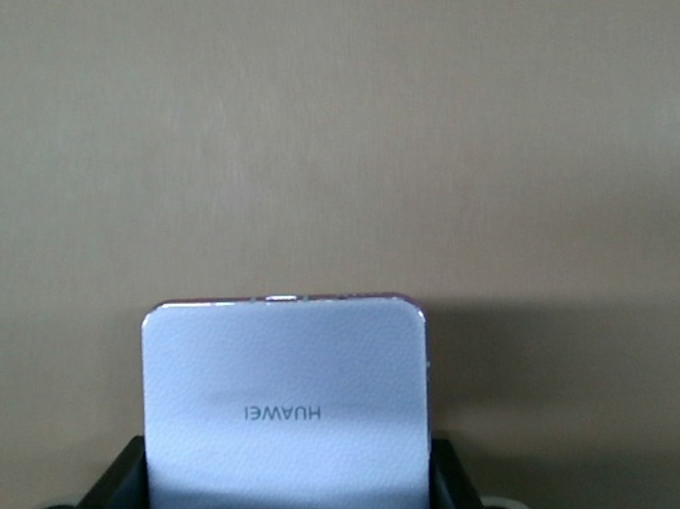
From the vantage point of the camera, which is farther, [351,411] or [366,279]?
[366,279]

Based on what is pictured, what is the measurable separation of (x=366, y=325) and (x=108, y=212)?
89mm

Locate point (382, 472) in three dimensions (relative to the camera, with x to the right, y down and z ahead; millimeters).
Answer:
(10, 53, 125)

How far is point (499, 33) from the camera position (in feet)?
0.518

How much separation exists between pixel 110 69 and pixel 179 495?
124 millimetres

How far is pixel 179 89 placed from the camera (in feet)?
0.512

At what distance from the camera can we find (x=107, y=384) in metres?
0.157

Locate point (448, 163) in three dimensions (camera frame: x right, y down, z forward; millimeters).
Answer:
(33, -28, 158)

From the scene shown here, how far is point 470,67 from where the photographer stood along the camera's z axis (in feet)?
0.518

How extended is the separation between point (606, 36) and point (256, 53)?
0.348 feet

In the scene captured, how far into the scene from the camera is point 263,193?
15.7 centimetres

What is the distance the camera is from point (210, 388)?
0.411ft

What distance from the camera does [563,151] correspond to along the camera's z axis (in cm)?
15.9

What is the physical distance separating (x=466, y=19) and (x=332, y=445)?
129 millimetres

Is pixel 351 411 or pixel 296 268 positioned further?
pixel 296 268

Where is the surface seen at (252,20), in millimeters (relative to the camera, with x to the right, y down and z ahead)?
(-27, -71, 156)

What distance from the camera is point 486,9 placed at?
158mm

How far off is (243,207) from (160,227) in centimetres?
2.6

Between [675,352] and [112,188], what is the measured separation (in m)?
0.180

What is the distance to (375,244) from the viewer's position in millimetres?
158

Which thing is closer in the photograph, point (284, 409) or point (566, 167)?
point (284, 409)
